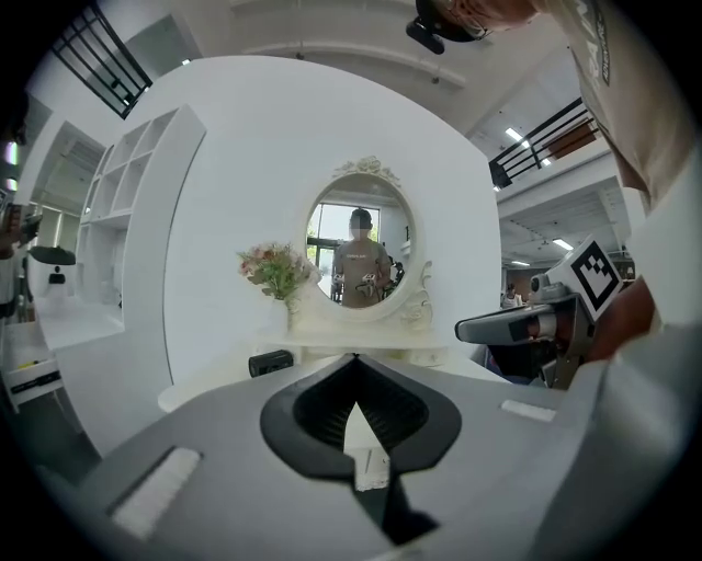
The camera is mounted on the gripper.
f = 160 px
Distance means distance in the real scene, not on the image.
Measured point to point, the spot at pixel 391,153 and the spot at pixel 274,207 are 0.592 meters apart.
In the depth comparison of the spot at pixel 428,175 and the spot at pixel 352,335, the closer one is the spot at pixel 352,335.
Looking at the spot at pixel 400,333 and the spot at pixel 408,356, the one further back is the spot at pixel 400,333.
